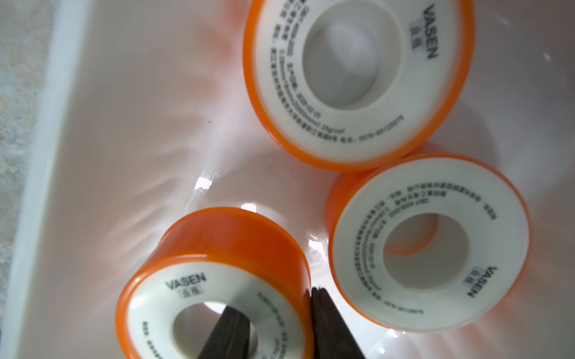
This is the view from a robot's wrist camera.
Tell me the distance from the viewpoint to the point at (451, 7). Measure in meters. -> Looks like 0.073 meters.
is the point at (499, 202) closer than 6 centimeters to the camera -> No
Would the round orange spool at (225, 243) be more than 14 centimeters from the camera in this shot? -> No
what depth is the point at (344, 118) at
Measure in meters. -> That's 0.085 meters.
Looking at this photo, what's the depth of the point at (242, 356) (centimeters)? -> About 7.0 centimeters from the camera.
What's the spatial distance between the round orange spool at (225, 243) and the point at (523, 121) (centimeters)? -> The distance is about 12.9 centimeters.
